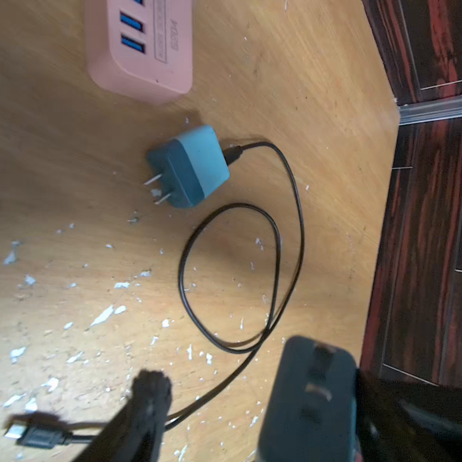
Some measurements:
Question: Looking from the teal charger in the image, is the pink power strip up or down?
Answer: Up.

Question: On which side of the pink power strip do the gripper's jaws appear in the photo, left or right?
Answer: Right.

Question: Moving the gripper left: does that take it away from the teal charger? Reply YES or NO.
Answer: NO.

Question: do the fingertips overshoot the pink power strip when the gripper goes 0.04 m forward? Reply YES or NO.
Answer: NO.

